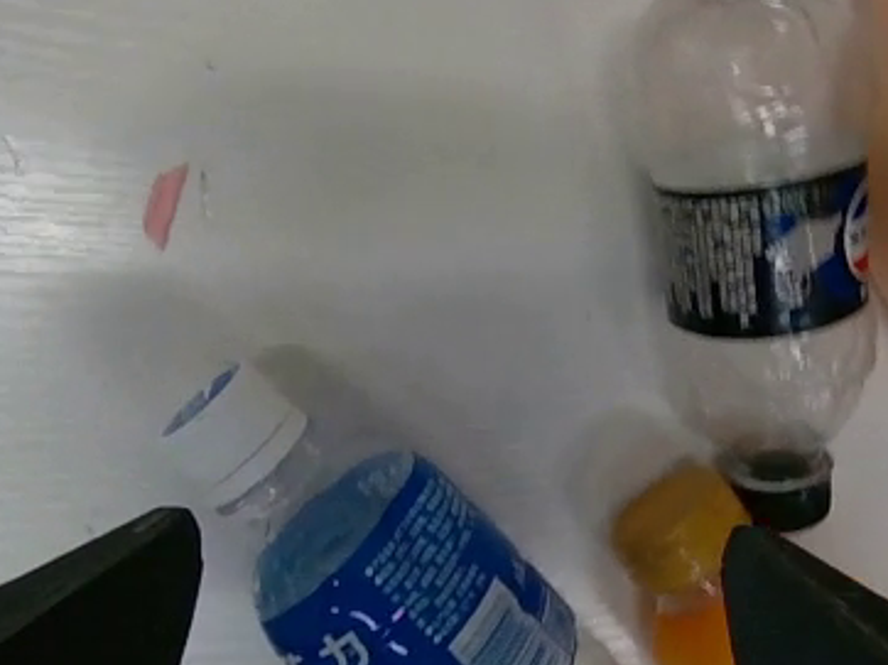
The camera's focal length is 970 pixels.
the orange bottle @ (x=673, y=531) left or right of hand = Right
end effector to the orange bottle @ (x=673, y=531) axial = 7.1 centimeters
